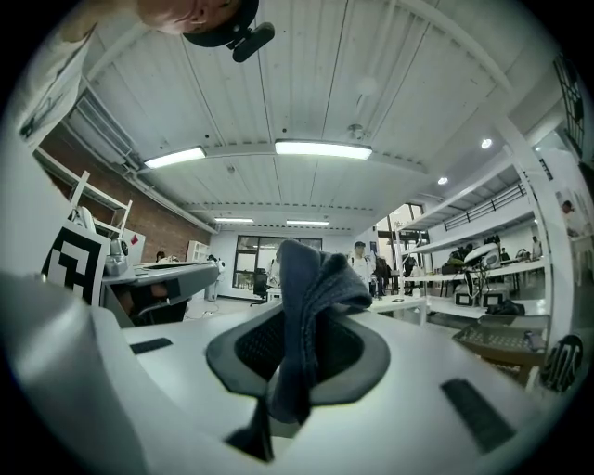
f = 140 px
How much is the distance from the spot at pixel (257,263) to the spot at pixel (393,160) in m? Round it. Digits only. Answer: 5.0
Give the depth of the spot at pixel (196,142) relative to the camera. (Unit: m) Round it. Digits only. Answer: 1.7
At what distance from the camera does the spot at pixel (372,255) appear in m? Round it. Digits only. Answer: 5.2
